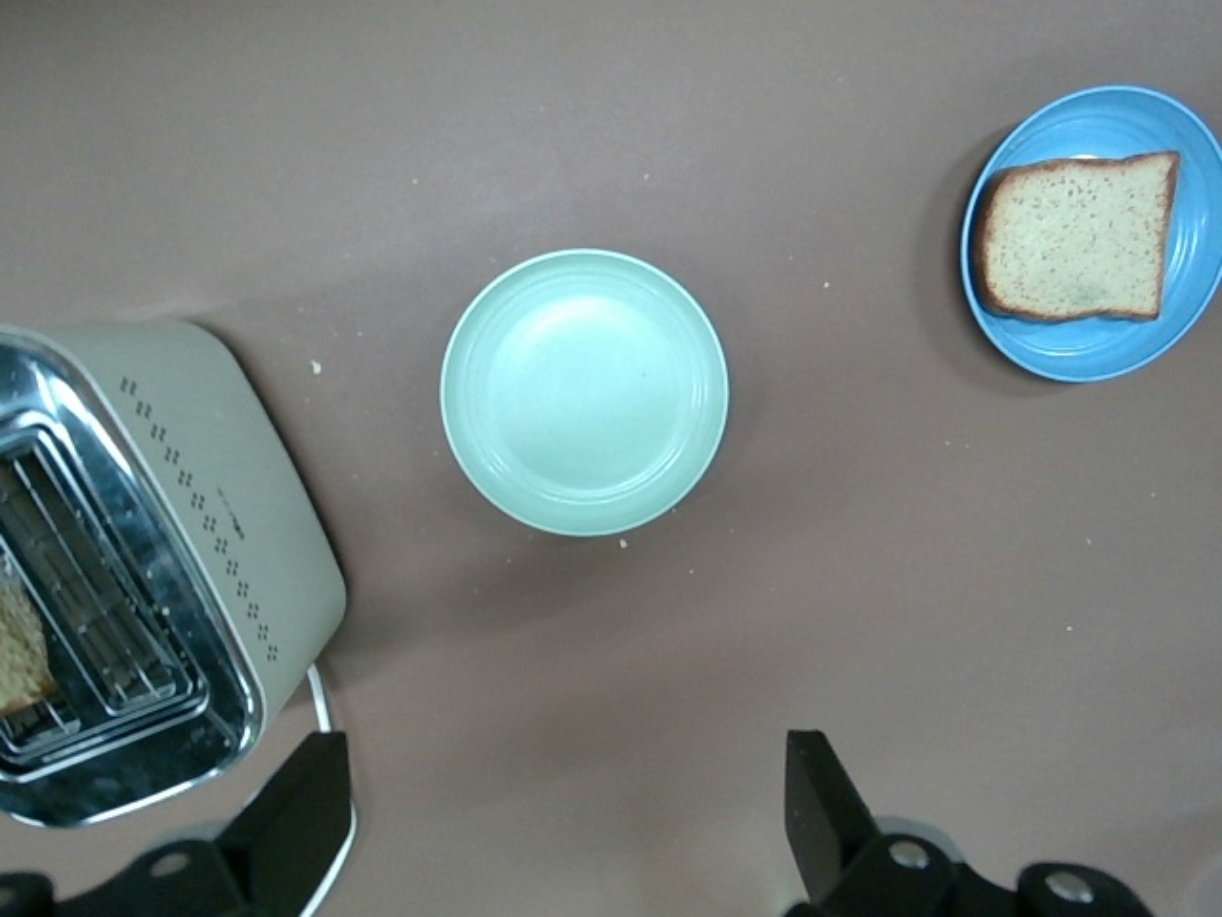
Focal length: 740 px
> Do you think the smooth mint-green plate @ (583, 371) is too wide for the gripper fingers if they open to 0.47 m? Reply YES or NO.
NO
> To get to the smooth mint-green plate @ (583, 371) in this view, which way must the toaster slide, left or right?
Right
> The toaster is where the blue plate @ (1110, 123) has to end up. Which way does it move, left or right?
Left
